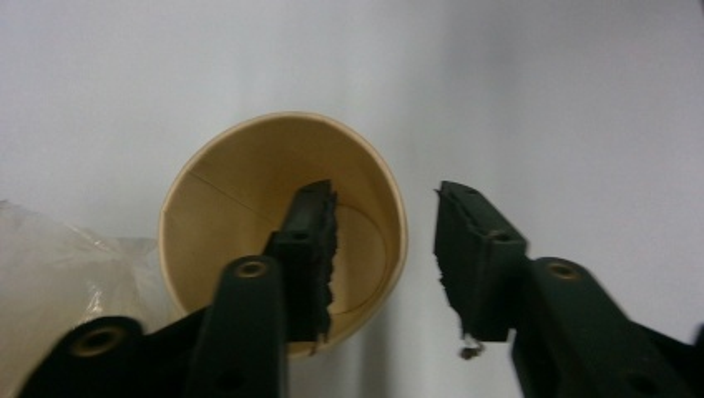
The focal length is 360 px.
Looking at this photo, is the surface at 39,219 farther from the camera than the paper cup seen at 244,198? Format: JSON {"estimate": true}
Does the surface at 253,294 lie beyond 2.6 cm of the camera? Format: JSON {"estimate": true}
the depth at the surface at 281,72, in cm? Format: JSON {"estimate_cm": 21.7}
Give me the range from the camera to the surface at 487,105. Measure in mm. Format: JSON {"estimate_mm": 191}
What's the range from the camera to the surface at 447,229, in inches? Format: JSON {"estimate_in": 3.7}
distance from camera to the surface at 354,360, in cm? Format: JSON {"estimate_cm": 16.6}
